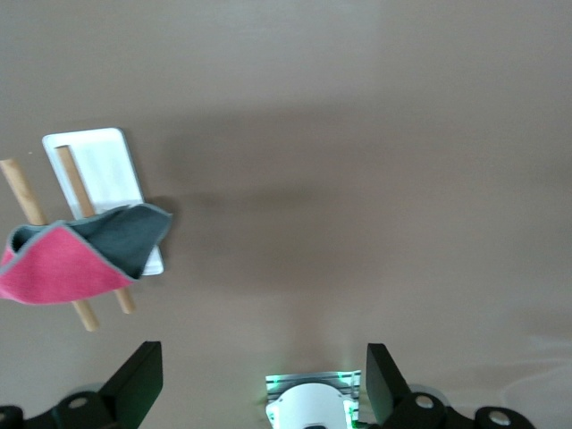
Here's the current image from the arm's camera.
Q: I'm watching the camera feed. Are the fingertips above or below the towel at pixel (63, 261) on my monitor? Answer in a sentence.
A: In the picture, the fingertips are below the towel at pixel (63, 261).
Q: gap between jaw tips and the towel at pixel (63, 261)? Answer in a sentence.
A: Right now, the towel at pixel (63, 261) is 0.339 metres from the gripper tips.
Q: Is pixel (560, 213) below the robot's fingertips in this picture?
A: No.
